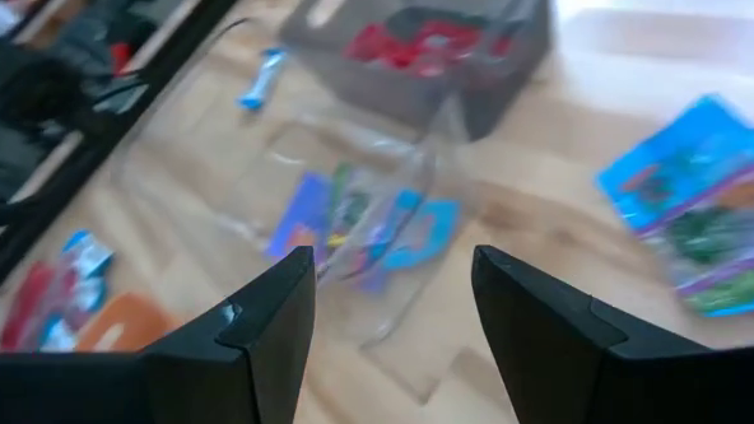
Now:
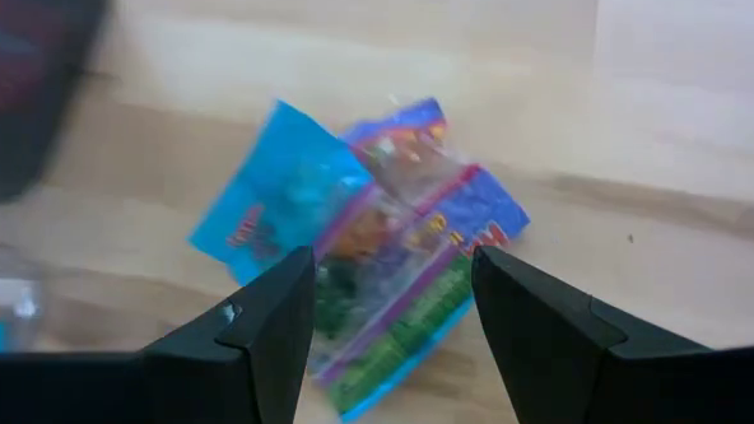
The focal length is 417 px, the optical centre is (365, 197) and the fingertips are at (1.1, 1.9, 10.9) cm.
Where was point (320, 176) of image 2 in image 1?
[723, 149]
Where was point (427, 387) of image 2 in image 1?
out of view
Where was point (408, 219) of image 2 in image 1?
out of view
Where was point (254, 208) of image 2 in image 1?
[646, 167]
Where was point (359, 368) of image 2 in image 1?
[725, 288]
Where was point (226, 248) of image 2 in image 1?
[618, 191]
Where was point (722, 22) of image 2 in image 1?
out of view
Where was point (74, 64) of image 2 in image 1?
[524, 73]
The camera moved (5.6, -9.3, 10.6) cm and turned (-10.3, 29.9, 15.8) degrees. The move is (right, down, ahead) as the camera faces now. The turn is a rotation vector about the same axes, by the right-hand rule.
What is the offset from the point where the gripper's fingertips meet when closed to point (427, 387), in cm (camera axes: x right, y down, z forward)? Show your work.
Match in image 1: out of view, so can't triangulate
Depth ≈ 15.2 cm
Right of the camera = (x - centre x) × depth / focal length = (427 - 365) × 15.2 / 417 = 2.3 cm
Down from the camera = (y - centre y) × depth / focal length = (387 - 197) × 15.2 / 417 = 6.9 cm
Offset = (right, down, depth) - fingertips = (2.3, 6.9, 15.2) - (1.1, 1.9, 10.9) = (1.2, 5.0, 4.3) cm
Is that point where the fingertips would close? no
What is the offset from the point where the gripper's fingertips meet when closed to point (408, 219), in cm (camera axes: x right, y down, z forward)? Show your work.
Match in image 1: out of view, so can't triangulate
Depth ≈ 14.7 cm
Right of the camera = (x - centre x) × depth / focal length = (408 - 365) × 14.7 / 417 = 1.5 cm
Down from the camera = (y - centre y) × depth / focal length = (219 - 197) × 14.7 / 417 = 0.8 cm
Offset = (right, down, depth) - fingertips = (1.5, 0.8, 14.7) - (1.1, 1.9, 10.9) = (0.4, -1.1, 3.8) cm
Is that point where the fingertips would close? no
